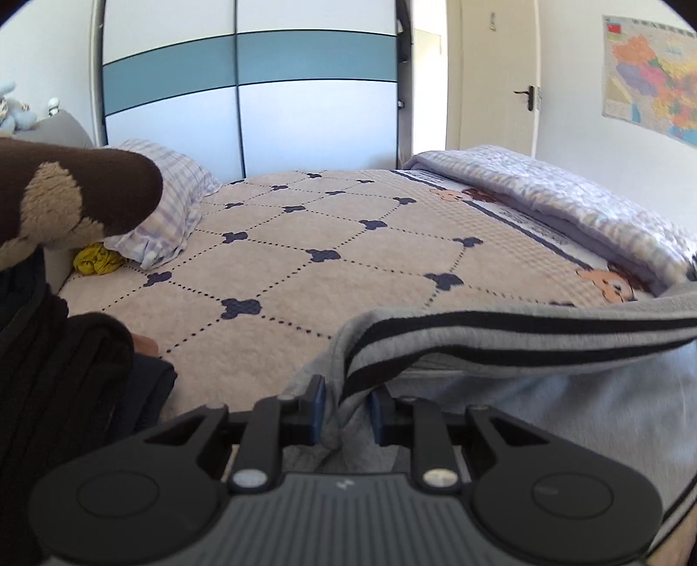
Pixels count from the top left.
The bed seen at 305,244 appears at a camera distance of 24.7 inches.
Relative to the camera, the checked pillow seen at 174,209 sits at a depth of 24.6 inches.
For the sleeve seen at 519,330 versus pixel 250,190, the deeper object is pixel 250,190.
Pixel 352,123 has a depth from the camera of 61.6 inches.
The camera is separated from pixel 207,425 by 3.1 inches.
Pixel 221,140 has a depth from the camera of 55.6 inches.
